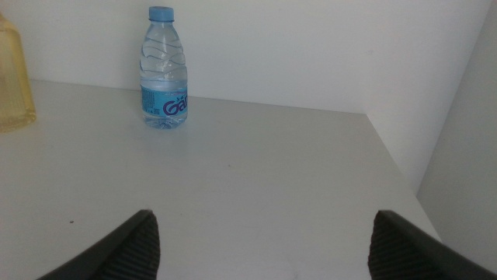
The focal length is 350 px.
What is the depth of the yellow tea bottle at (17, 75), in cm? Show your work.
Physical span ≈ 12.8 cm
Edges: (17, 32), (17, 127)
Span in the image = 127 − 32 = 95 px
Depth = focal length × physical span / span in the image = 350 × 12.8 / 95 = 47.2 cm
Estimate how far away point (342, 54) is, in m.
0.604
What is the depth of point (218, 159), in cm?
46.0
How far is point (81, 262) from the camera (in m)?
0.082
